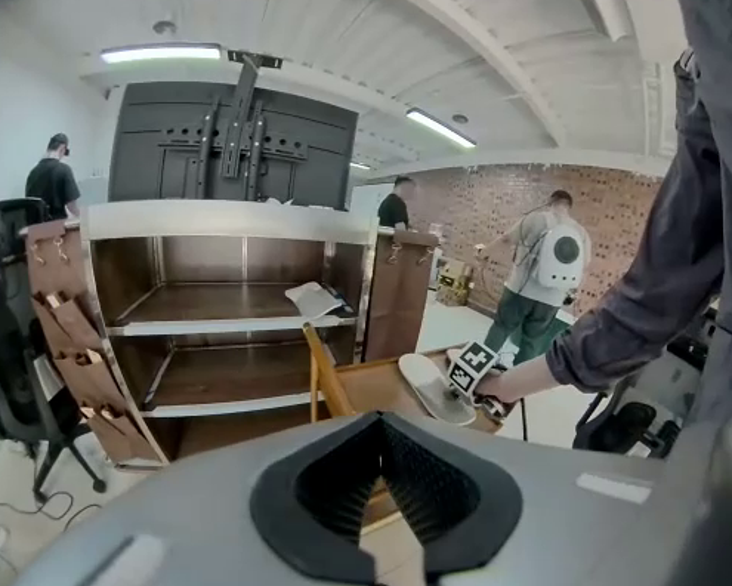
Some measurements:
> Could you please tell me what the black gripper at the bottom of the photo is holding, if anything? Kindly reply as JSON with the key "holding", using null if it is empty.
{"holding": null}
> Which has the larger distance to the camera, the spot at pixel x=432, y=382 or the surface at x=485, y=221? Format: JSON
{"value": "surface at x=485, y=221"}
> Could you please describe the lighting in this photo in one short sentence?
The room is brightly lit, with long light fixtures on the ceiling.
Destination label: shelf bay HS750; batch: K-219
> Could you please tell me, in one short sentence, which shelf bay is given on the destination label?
The shelf bay on the destination label is HS750.
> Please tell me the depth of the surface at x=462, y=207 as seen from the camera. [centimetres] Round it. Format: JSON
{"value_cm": 294}
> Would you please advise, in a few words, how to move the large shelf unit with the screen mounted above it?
Slowly, keeping it upright and steady.
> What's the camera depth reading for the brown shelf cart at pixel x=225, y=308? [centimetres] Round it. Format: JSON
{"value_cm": 58}
